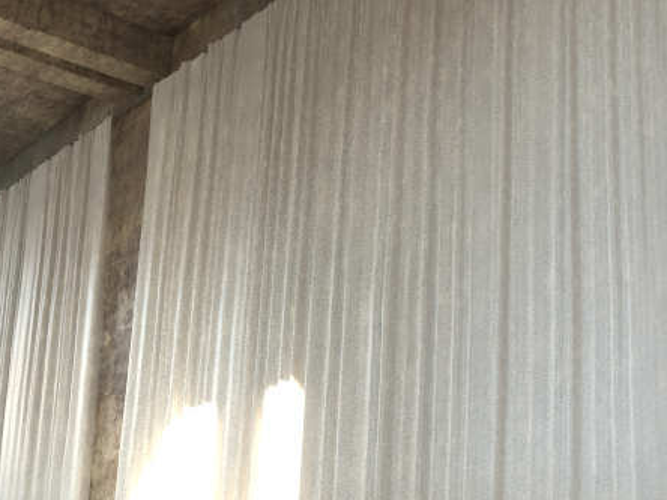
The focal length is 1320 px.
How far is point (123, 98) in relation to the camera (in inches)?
664

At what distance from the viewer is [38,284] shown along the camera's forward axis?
17735 millimetres

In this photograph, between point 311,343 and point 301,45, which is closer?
point 311,343

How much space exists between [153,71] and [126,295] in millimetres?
2735

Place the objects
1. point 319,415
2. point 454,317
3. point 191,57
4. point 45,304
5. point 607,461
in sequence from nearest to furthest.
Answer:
1. point 607,461
2. point 454,317
3. point 319,415
4. point 191,57
5. point 45,304

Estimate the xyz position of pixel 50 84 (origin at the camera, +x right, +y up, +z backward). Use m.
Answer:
(-3.81, 2.21, -17.81)

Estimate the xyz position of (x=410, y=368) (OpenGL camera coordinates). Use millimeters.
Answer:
(633, -980, -10883)

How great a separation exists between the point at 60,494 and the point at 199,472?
3.18 meters

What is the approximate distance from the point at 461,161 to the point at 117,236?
6.60m

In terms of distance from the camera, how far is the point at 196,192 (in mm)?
14650

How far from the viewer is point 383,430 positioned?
428 inches

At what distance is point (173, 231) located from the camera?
14.8 metres

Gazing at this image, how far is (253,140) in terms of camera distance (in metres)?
13.9

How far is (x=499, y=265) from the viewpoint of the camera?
10.2 m

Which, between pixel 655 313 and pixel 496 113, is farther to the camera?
pixel 496 113

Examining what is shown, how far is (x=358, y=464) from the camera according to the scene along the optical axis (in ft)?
36.5

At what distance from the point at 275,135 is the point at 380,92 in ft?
5.40

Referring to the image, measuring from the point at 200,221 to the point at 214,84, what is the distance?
1608 millimetres

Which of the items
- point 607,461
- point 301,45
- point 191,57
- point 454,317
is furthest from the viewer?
point 191,57

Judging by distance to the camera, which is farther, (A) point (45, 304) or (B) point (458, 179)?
(A) point (45, 304)

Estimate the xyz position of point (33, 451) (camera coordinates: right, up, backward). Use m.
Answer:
(-3.86, -2.58, -16.63)

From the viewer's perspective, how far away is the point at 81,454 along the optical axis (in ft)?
50.8

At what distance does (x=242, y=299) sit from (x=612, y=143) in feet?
15.7
